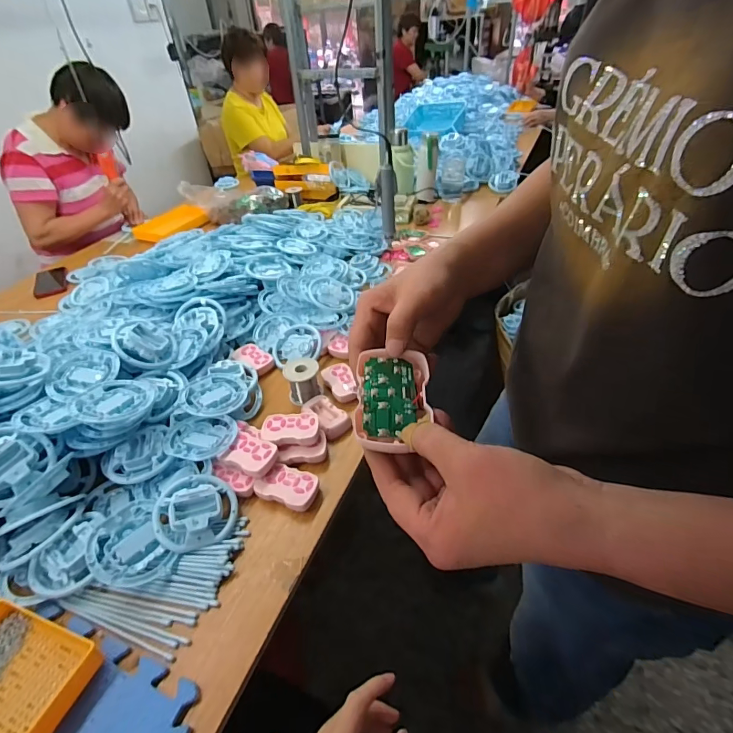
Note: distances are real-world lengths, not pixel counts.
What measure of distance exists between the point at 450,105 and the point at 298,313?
203.0 centimetres

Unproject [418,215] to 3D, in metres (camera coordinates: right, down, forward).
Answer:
(0.163, -0.478, 1.321)

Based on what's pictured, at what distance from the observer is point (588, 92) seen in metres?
0.28

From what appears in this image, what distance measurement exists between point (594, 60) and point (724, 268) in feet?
0.57

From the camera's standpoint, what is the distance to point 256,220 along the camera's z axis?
47.47 inches

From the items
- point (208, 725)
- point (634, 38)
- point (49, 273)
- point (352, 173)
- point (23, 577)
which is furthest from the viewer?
point (352, 173)

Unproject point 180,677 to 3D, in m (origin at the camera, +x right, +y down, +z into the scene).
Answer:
(-0.194, 0.324, 0.437)

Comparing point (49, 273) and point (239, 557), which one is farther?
point (49, 273)

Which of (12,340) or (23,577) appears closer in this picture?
(23,577)

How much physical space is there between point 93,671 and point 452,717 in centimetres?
88.8

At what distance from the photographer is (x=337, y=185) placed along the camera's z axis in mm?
1504

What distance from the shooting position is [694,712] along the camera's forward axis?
963mm

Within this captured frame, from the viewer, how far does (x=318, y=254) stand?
3.691ft

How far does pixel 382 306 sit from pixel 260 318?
0.60 metres

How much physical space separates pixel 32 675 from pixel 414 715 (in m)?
0.90

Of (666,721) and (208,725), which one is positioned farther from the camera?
(666,721)

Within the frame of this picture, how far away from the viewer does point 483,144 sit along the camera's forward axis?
1.74 m

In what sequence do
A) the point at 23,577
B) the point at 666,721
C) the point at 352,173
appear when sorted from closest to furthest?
1. the point at 23,577
2. the point at 666,721
3. the point at 352,173

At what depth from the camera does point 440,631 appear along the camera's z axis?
105.2 cm

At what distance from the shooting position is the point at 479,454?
8.99 inches

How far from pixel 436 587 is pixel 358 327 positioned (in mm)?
970

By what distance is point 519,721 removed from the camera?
937mm

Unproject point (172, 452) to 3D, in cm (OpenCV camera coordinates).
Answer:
(-28.2, 12.6, 60.9)
